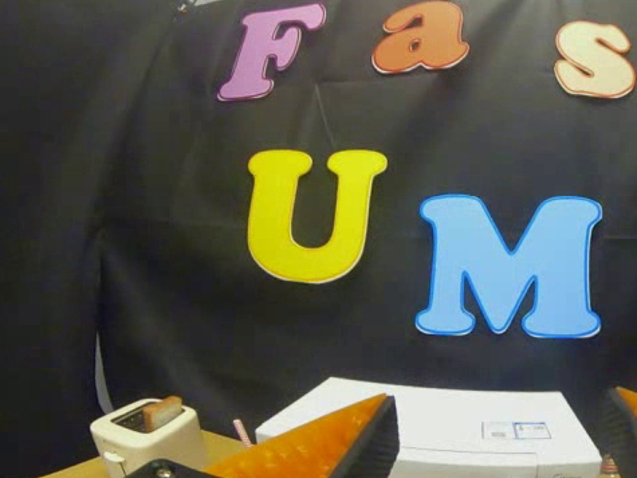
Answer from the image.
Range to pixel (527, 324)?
Depth: 69.3 cm.
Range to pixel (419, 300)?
Depth: 78.4 cm.
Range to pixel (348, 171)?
Depth: 88.1 cm.
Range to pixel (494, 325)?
Depth: 71.8 cm.
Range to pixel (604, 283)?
Depth: 65.0 cm.
